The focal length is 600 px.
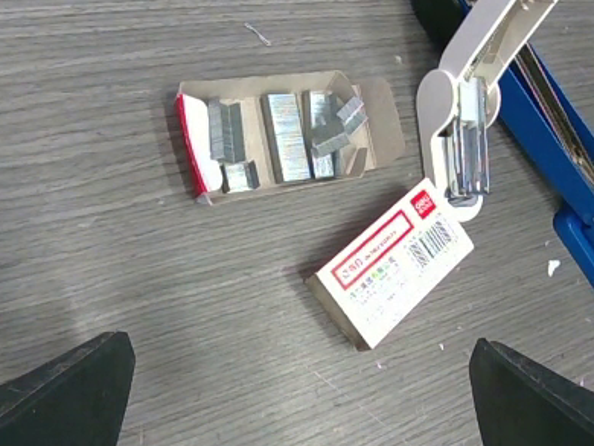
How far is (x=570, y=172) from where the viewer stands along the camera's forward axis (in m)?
0.288

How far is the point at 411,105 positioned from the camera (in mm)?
275

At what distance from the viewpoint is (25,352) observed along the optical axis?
0.191 meters

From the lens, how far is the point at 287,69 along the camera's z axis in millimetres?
249

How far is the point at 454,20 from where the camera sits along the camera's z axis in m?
0.271

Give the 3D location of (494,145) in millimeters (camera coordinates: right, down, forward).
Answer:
(97, -38, 295)

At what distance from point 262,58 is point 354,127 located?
0.151 ft

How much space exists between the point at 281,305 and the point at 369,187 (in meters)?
0.065

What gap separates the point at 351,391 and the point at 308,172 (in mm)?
91

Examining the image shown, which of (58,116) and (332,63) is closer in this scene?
(58,116)

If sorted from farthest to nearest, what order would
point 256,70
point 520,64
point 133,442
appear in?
1. point 520,64
2. point 256,70
3. point 133,442

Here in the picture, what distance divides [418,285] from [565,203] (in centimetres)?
12.0

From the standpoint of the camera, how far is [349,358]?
0.797ft

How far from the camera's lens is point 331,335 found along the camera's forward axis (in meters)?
0.241

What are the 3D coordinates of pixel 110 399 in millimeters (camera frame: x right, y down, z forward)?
(-42, 40, 132)

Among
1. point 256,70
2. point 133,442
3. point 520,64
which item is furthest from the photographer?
point 520,64

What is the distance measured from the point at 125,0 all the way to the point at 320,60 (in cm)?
8.0

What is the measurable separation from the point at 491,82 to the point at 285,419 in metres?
0.167

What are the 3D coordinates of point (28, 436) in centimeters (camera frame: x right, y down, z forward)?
(-4.3, 3.4, 9.3)

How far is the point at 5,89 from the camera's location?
0.201 meters

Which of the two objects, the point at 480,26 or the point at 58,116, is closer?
the point at 58,116

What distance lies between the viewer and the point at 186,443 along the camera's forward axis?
0.209m

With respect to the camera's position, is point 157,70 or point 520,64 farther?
point 520,64
